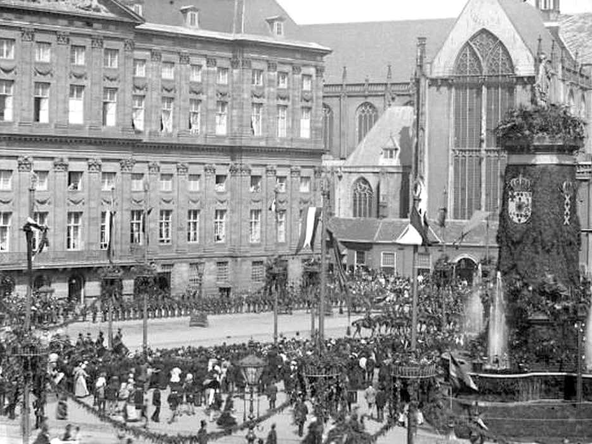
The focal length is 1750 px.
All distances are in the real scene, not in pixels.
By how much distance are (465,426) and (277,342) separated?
18.6 m

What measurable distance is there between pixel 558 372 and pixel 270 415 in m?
9.93

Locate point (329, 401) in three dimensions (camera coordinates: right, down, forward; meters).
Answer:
(0.88, 4.70, 45.84)

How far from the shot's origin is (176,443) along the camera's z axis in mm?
46349

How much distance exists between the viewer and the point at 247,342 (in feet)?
234

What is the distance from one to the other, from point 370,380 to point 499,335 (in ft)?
16.6

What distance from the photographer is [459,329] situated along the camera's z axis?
71.0 metres

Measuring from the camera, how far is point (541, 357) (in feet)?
182

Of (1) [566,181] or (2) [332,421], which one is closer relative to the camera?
(2) [332,421]

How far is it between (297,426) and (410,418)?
9803 millimetres

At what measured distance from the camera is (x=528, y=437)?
49833mm

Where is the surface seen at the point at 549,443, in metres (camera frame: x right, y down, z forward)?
(7.10, 6.22, 49.05)

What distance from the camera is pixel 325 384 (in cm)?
4491

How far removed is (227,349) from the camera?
6322 centimetres

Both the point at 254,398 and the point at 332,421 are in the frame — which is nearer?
the point at 332,421

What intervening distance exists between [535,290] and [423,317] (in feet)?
54.8

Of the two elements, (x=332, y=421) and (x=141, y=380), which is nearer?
(x=332, y=421)

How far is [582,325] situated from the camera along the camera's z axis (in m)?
54.2

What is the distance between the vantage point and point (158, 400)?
5266cm

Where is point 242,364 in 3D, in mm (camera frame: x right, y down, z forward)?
(-1628, 4299, 52815)

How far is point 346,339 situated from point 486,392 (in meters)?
15.4
